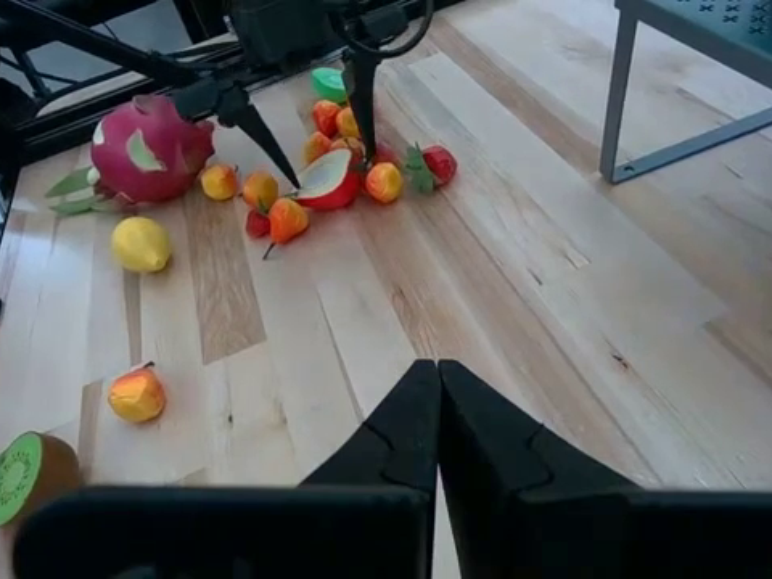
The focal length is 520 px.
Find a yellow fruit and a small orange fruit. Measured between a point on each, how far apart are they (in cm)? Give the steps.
Yellow fruit: at (139, 234), depth ≈ 40.9 cm
Small orange fruit: at (385, 182), depth ≈ 40.9 cm
Gap in the image plane ≈ 19.8 cm
Depth gap = 40.9 − 40.9 = 0.0 cm
Distance = √(gap in the image plane² + depth gap²) = √(19.8² + 0.0²) = 19.8 cm
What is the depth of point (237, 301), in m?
0.387
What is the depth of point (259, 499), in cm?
3.5
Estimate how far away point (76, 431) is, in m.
0.339
